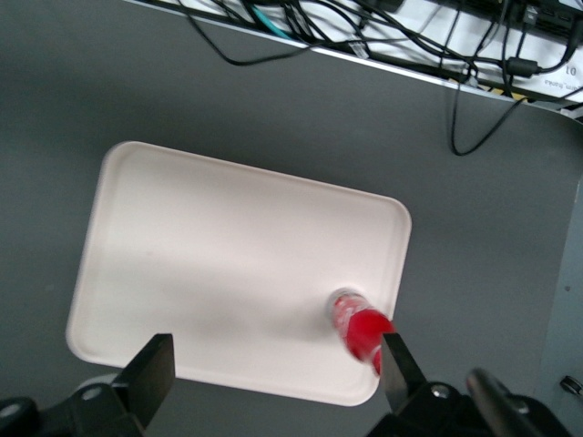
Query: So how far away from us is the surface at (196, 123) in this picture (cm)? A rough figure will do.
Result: 43 cm
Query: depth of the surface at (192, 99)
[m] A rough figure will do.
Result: 0.43 m
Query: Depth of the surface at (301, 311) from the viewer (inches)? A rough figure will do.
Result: 17 in
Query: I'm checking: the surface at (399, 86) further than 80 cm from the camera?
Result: no
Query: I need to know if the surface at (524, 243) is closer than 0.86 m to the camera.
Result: yes
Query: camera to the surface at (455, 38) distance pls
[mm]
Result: 483 mm
